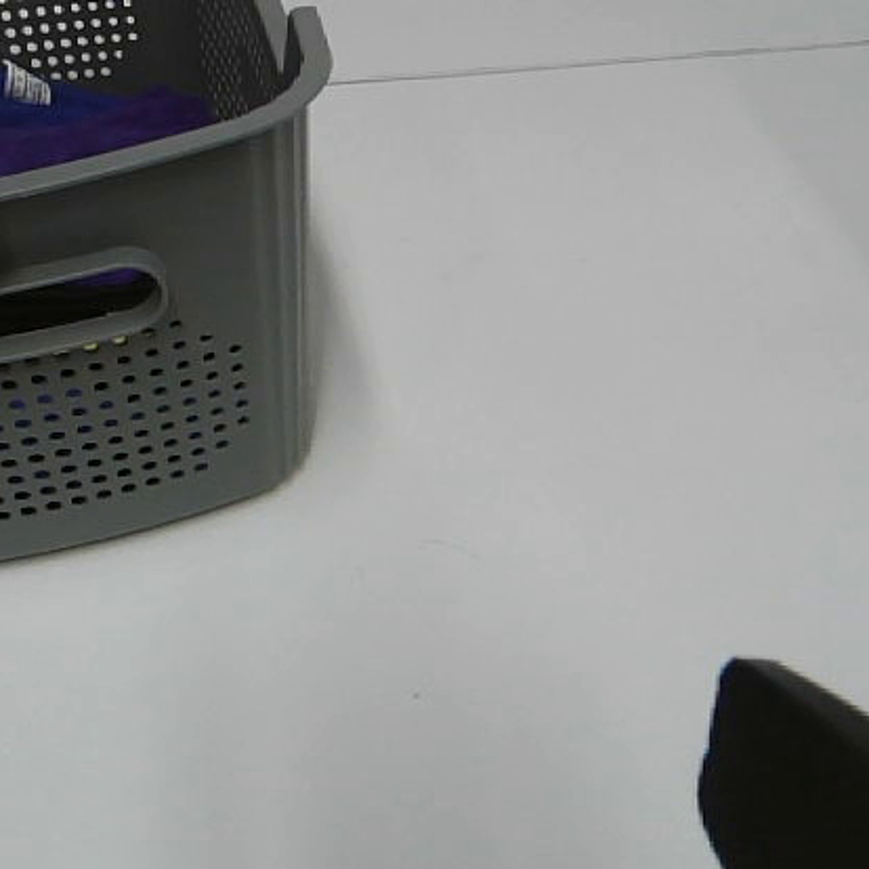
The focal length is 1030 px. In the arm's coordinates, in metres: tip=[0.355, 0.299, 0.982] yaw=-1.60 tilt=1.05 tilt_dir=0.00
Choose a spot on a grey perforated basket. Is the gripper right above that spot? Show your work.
Grey perforated basket: at (49, 420)
Going straight down, the gripper lands: below the image
Gap right in the image ≈ -0.097 m
Gap up in the image ≈ 0.202 m
Image right, in the arm's axes = (cos(yaw), sin(yaw)) = (cos(-1.60), sin(-1.60)) = (-0.029, -1.000)
Image up, in the arm's axes = (-sin(yaw), cos(yaw)) = (1.000, -0.029)
Move = gap right × image right + gap up × image up = -0.097 × (-0.029, -1.000) + 0.202 × (1.000, -0.029) = (0.205, 0.091) m
Goal = tip + move = (0.355, 0.299) + (0.205, 0.091) = (0.560, 0.390) m
Length of the move = √(0.205² + 0.091²) = 0.224 m
Lined up (within 0.02 m)? 0.224 ≥ 0.02, so no
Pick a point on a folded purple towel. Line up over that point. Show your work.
Folded purple towel: at (7, 154)
Going straight down, the gripper lands: below the image
Gap right in the image ≈ -0.146 m
Gap up in the image ≈ 0.384 m
Image right, in the arm's axes = (cos(yaw), sin(yaw)) = (cos(-1.60), sin(-1.60)) = (-0.029, -1.000)
Image up, in the arm's axes = (-sin(yaw), cos(yaw)) = (1.000, -0.029)
Move = gap right × image right + gap up × image up = -0.146 × (-0.029, -1.000) + 0.384 × (1.000, -0.029) = (0.388, 0.135) m
Goal = tip + move = (0.355, 0.299) + (0.388, 0.135) = (0.743, 0.434) m
Length of the move = √(0.388² + 0.135²) = 0.411 m
Lined up already (within 0.02 m)? 0.411 ≥ 0.02, so no
